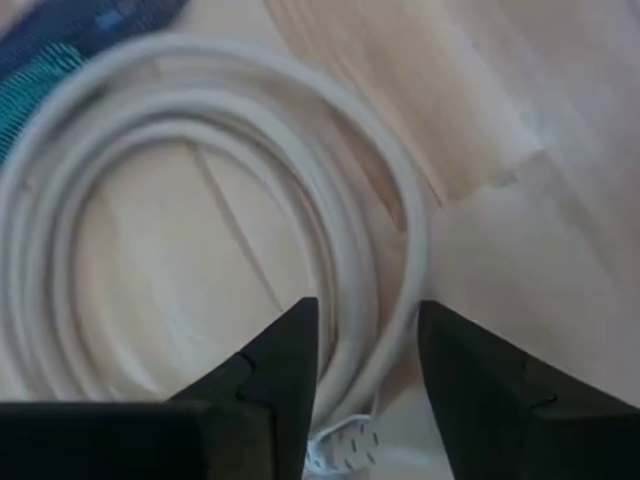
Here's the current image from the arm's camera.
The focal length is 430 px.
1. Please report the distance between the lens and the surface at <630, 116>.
Its depth is about 100mm.
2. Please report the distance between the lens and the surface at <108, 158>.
Its depth is about 159mm.
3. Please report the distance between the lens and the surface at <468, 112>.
Its depth is about 114mm.
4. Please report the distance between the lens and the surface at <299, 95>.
Its depth is about 132mm.
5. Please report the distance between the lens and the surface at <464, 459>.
Its depth is about 78mm.
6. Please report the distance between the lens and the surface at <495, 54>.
Its depth is about 111mm.
